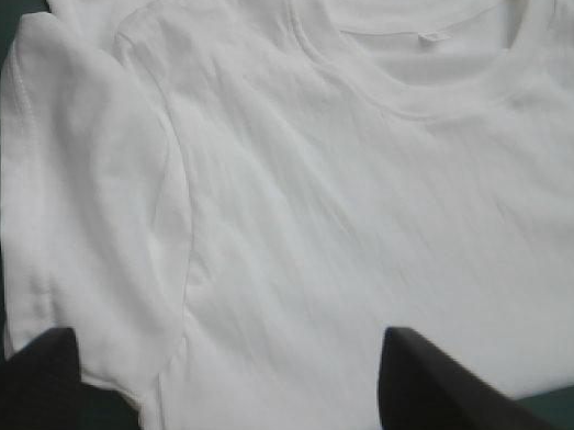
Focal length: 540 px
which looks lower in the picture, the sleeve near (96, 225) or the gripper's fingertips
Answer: the gripper's fingertips
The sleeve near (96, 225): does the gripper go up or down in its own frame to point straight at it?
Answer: down
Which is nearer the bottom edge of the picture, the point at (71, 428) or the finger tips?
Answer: the point at (71, 428)
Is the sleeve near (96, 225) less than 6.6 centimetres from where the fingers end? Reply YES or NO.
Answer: NO
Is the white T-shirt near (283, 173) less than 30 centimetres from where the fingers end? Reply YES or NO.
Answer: YES
